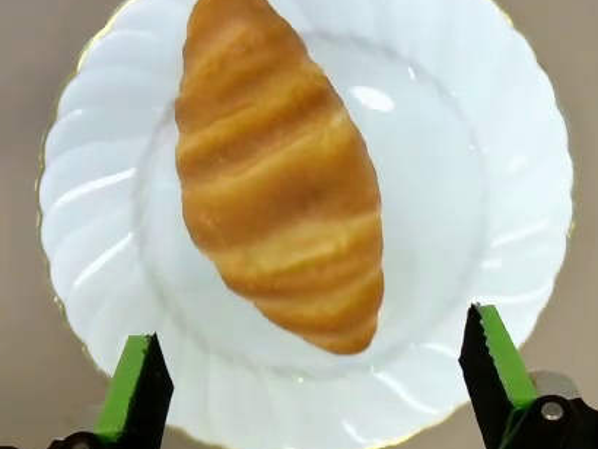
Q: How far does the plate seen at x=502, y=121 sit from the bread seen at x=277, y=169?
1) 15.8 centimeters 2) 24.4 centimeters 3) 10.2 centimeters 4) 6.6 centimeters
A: 3)
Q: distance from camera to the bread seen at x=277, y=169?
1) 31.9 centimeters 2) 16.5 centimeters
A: 2)
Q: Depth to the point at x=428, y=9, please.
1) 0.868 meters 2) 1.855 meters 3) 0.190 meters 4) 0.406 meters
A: 3)
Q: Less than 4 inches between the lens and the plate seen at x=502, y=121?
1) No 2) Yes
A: 1)
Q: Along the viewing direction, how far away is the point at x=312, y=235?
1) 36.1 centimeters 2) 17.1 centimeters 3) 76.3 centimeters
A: 2)
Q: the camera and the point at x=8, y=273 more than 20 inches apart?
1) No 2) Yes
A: 1)
